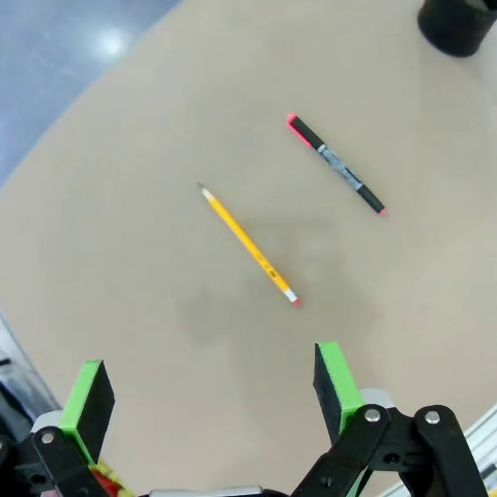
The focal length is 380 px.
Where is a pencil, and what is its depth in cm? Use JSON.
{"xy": [247, 245], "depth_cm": 36.7}
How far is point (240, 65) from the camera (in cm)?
37.7
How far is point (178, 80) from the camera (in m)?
0.40
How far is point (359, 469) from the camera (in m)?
0.07
